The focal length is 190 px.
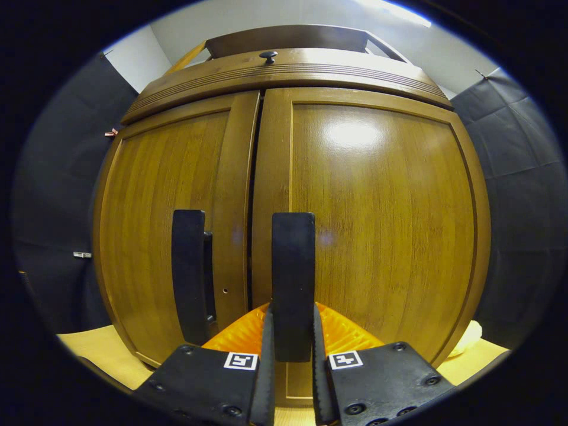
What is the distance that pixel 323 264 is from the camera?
0.152m

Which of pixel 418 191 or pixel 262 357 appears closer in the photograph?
pixel 262 357

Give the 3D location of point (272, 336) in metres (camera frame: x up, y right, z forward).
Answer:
(-0.081, -0.007, 0.088)

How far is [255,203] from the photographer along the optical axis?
16.8 cm

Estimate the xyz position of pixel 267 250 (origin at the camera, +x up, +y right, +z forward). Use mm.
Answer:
(-37, -14, 160)

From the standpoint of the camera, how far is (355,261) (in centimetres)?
14.8

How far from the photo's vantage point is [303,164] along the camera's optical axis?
168mm

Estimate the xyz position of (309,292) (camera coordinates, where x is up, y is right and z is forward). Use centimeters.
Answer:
(-5.8, 1.6, 11.1)

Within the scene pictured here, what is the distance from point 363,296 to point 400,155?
0.157 metres

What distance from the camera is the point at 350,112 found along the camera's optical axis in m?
0.171

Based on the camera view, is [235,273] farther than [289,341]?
Yes

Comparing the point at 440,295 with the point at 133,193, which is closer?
the point at 440,295

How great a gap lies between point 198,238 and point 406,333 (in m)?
0.226

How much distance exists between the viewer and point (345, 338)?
7.9 centimetres

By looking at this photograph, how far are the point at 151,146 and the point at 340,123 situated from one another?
0.240 metres

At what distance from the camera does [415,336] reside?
125 millimetres

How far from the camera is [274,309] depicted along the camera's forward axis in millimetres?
112

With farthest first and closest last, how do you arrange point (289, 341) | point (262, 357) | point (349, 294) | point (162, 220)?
point (162, 220) > point (349, 294) > point (289, 341) > point (262, 357)

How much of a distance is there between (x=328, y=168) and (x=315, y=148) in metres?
0.027

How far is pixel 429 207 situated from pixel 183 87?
0.376m

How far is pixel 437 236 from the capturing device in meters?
0.140

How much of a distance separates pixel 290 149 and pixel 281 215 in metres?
0.086

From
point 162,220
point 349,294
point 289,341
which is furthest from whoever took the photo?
point 162,220
